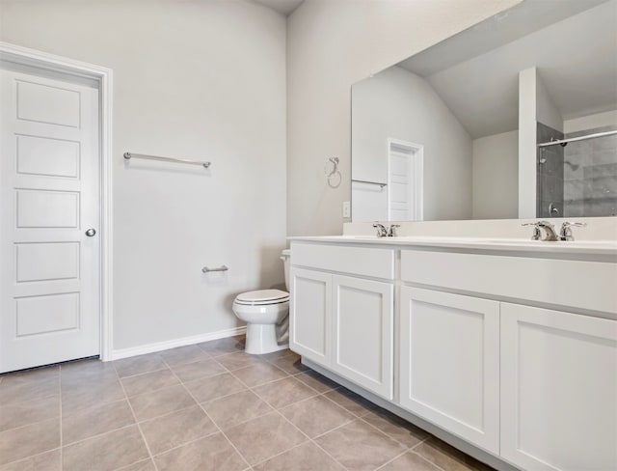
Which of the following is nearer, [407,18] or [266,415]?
[266,415]

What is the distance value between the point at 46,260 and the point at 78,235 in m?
0.23

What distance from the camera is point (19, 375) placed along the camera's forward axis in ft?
6.86

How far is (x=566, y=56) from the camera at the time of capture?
1434 mm

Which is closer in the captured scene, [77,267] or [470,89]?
[470,89]

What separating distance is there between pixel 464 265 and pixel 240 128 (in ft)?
7.20

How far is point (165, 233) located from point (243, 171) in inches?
31.4

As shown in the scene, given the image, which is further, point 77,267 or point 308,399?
point 77,267

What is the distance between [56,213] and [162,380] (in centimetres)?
125

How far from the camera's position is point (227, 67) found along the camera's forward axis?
110 inches

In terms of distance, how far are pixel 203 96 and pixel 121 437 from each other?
2251 millimetres

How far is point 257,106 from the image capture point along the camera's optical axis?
296cm

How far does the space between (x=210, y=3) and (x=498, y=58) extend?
7.09ft

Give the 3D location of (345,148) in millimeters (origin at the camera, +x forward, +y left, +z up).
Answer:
(2508, -266, 624)

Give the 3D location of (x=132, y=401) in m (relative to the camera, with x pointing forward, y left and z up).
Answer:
(1.79, 0.90, -0.84)

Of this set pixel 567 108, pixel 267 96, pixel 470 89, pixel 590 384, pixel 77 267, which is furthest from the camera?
pixel 267 96

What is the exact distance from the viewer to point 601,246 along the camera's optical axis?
98 centimetres

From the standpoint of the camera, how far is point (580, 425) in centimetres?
97

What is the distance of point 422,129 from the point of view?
1.96 m

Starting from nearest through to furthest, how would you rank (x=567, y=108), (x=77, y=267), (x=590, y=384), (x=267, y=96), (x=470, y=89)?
(x=590, y=384) < (x=567, y=108) < (x=470, y=89) < (x=77, y=267) < (x=267, y=96)

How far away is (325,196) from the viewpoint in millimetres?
2697

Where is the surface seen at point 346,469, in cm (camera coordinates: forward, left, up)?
(128, -14, -85)

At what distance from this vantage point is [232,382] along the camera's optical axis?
1994 mm
